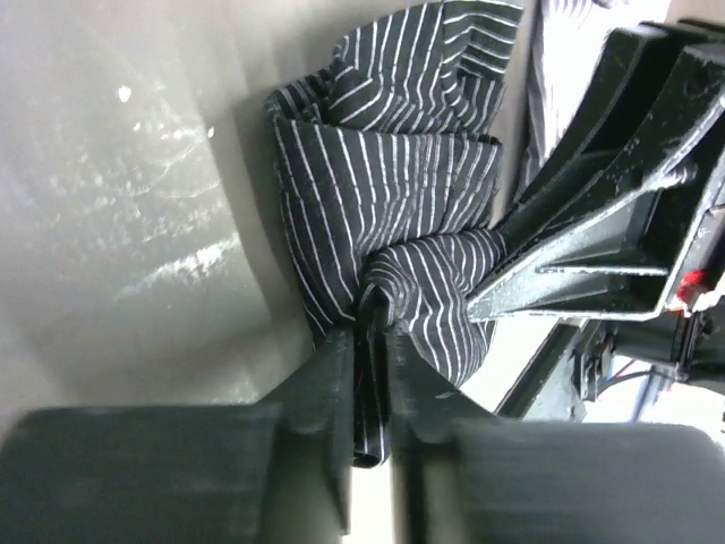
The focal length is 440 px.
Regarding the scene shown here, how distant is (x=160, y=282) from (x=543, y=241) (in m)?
0.13

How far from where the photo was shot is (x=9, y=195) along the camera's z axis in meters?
0.08

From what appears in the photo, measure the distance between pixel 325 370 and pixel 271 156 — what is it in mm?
65

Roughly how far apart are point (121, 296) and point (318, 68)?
3.41 inches

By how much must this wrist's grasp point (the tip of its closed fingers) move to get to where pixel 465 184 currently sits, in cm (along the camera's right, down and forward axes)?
(3.4, -5.2, 1.3)

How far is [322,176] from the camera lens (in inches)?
4.83

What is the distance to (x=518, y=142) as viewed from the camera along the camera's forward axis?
24.7cm

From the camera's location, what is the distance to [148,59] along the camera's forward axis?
0.10m

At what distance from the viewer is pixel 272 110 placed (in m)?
0.12

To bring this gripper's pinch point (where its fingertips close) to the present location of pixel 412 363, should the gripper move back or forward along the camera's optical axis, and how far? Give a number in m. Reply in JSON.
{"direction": "back", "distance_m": 0.046}

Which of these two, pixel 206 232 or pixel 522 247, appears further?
pixel 522 247

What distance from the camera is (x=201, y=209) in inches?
4.51

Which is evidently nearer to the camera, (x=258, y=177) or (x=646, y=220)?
(x=258, y=177)

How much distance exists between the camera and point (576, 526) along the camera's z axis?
0.095ft

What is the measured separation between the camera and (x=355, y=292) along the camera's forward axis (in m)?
0.14

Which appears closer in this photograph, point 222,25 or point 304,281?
point 222,25

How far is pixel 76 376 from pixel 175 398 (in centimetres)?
2.6

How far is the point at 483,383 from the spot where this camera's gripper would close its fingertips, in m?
0.14

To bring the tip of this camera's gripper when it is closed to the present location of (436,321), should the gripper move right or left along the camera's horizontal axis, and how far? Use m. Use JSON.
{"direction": "right", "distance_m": 0.023}

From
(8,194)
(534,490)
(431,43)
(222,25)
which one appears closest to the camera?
(534,490)

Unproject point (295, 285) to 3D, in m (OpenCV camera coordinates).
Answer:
(-0.024, 0.004, 0.143)

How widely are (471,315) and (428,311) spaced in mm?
29

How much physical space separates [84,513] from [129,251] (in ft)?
0.28

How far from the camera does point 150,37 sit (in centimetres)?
9.8

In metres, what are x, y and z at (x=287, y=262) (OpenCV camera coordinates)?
(-0.026, -0.003, 0.139)

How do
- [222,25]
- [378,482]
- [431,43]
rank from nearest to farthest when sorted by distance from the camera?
[222,25], [431,43], [378,482]

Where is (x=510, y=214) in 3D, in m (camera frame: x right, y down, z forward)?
(0.061, -0.025, 0.188)
